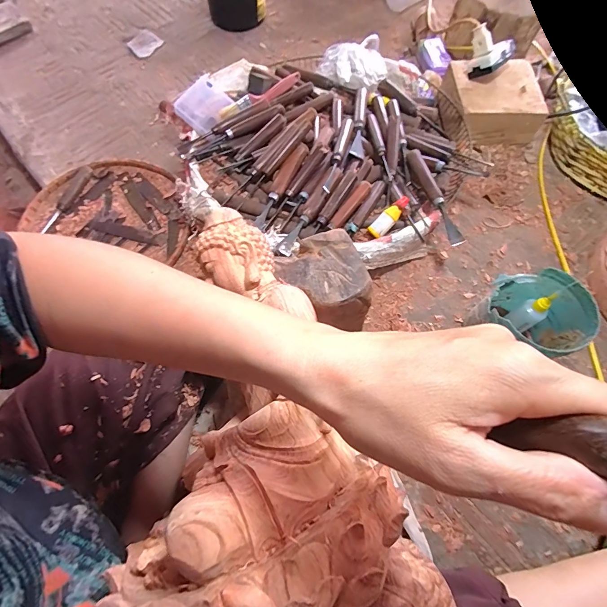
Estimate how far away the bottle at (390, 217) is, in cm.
52.3
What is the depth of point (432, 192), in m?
0.527
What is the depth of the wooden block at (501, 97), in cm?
65.8
